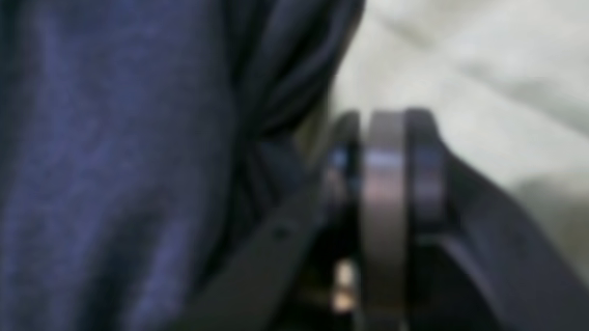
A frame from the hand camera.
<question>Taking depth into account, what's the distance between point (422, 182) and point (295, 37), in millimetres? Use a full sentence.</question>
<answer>Point (295, 37) lies at a distance from point (422, 182) of about 97 millimetres.</answer>
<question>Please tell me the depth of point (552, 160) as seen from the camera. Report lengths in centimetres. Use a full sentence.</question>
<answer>The camera is separated from point (552, 160) by 13 centimetres.</answer>
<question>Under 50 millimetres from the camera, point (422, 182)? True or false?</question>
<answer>False</answer>
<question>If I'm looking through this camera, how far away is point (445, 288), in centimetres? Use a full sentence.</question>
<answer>In camera coordinates, point (445, 288) has a depth of 8 centimetres.</answer>
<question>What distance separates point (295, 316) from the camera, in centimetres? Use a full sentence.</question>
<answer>In camera coordinates, point (295, 316) has a depth of 7 centimetres.</answer>
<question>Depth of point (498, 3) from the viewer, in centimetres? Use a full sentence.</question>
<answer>Relative to the camera, point (498, 3) sits at a depth of 15 centimetres.</answer>
